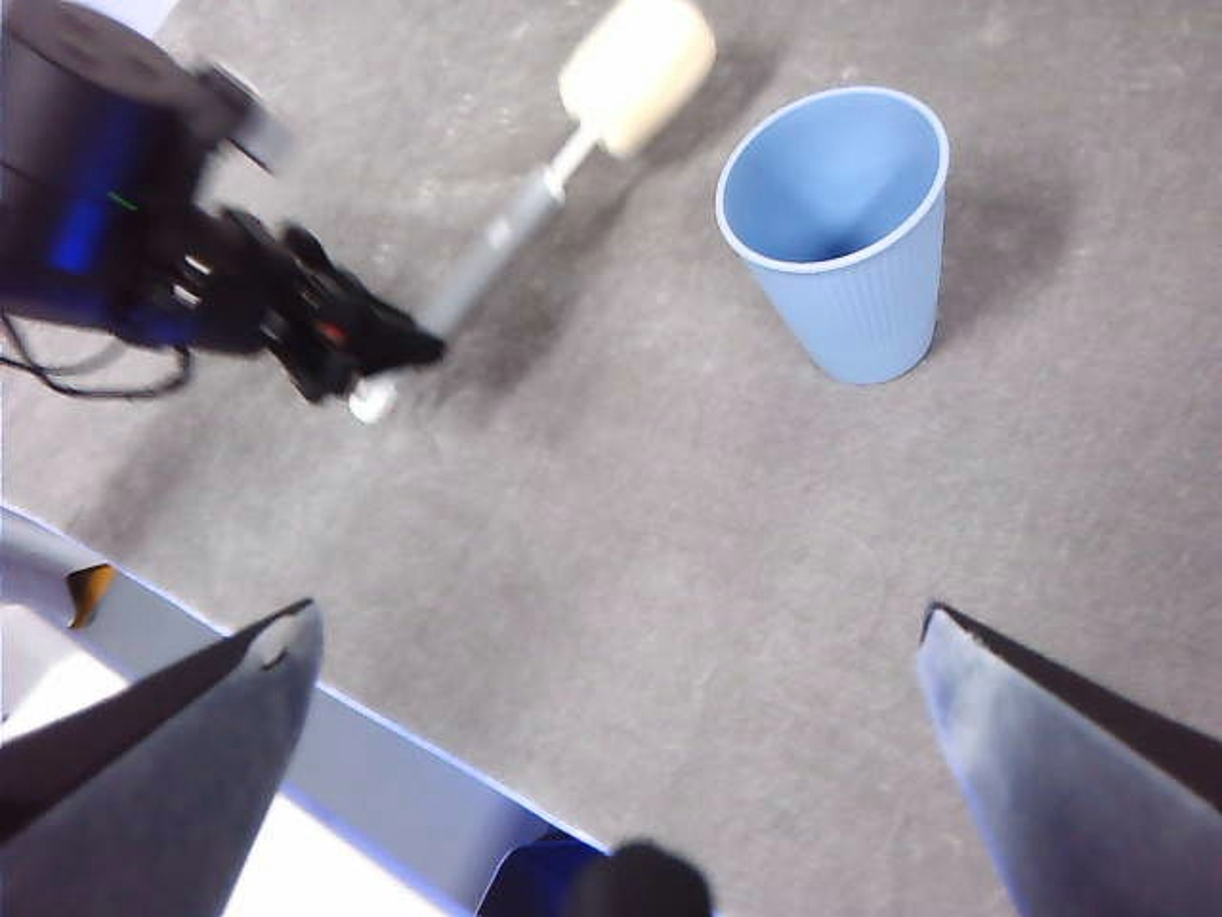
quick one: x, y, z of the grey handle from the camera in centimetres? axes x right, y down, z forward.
(-4.7, -14.3, 47.2)
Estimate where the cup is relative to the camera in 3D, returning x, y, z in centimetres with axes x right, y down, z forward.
(8.5, -11.0, 35.6)
